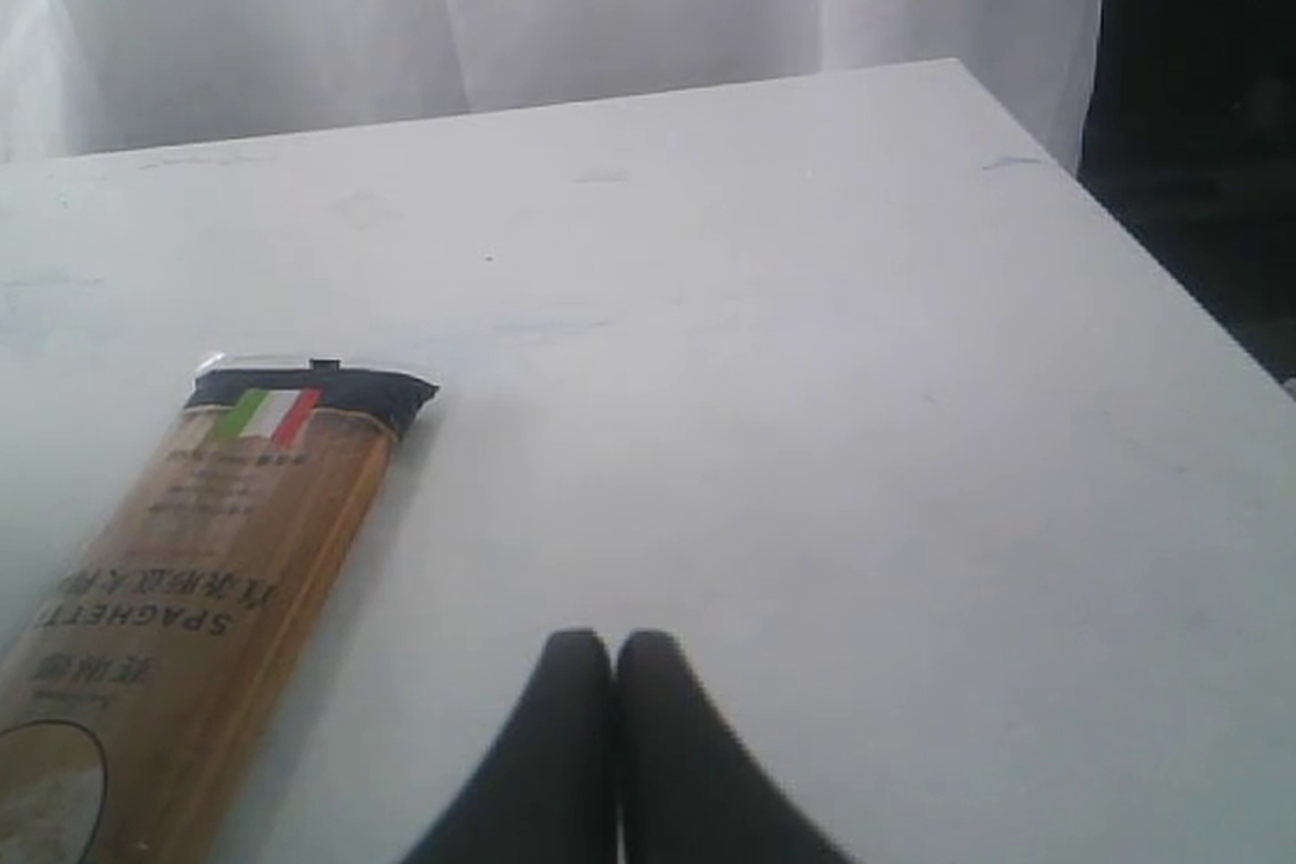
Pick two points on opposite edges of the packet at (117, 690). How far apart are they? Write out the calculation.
Physical span ≈ 7.5 cm
Edges: (19, 643), (249, 754)
Apparent span = √((249 - 19)² + (754 - 643)²) = 255 px
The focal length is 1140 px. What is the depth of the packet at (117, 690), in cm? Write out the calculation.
Depth = focal length × physical span / apparent span = 1140 × 7.5 / 255 = 33.5 cm
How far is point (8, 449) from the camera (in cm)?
45.7
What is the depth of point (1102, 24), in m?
0.805
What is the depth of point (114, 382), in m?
0.491
